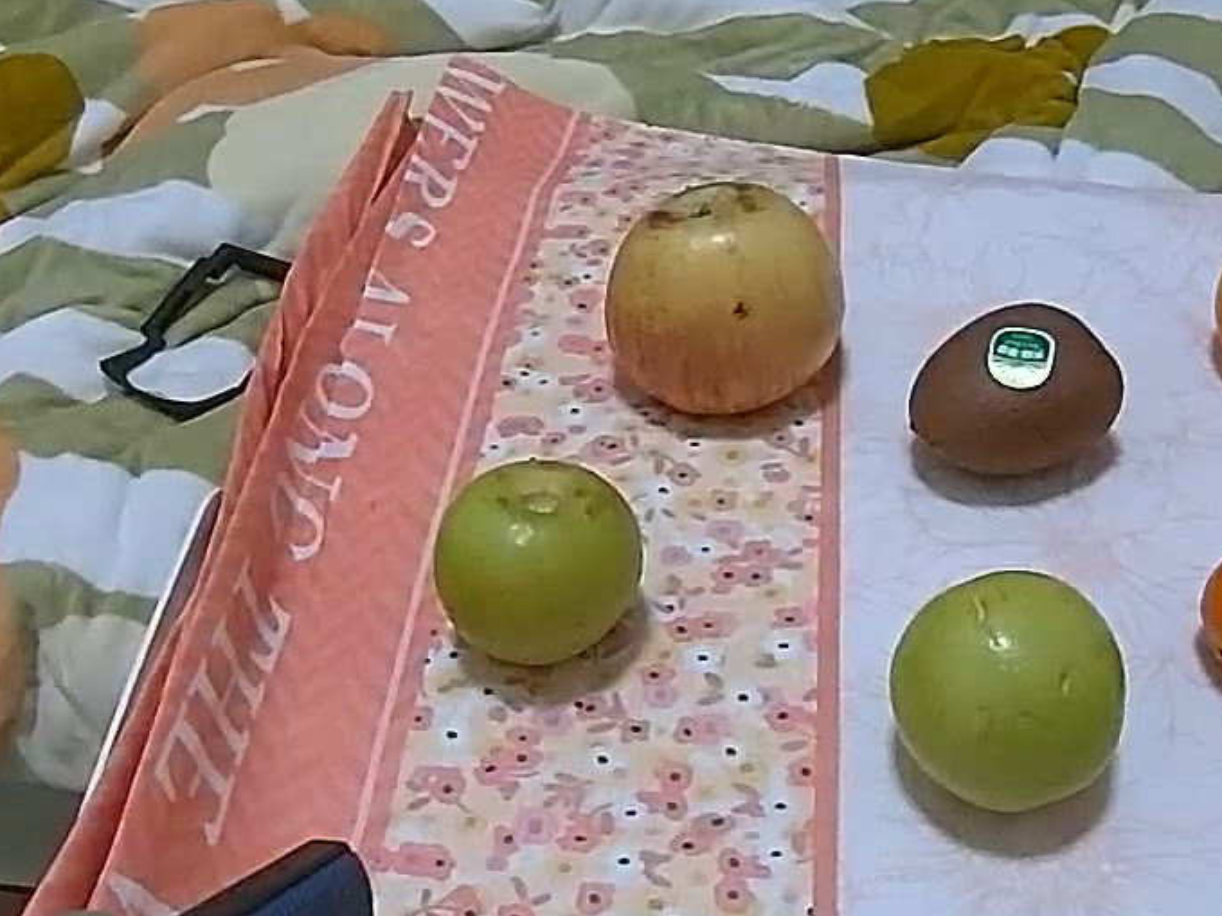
How far off is the kiwi from whoever took this picture (centimeters)? Round it. Number only.
=> 38
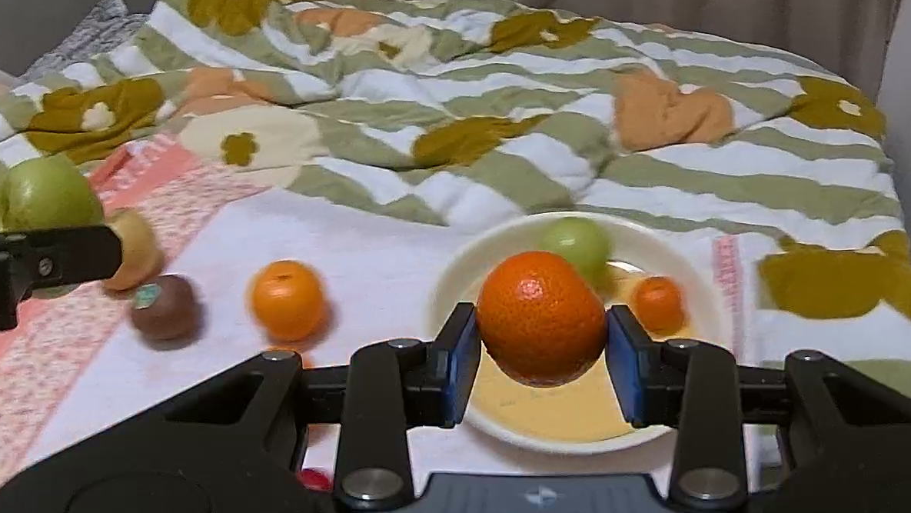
How far off is the orange at [540, 318] from whoever took this picture (centimeters)? Round it. Number only.
=> 13
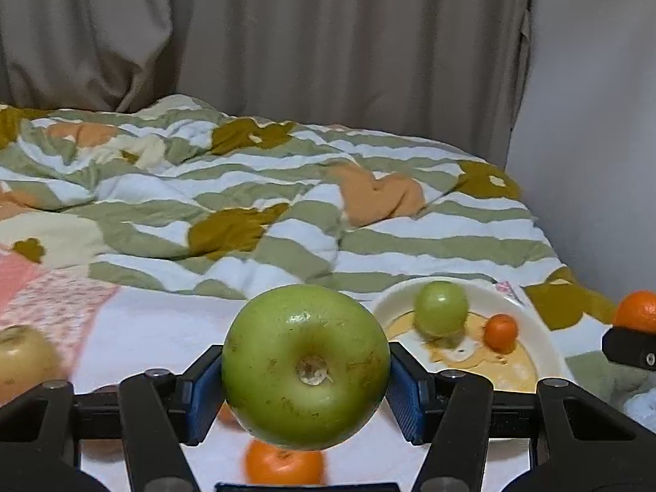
How far off is the green apple at [305, 353] from whoever took this picture (centimeters)? Round it. Number only.
=> 13
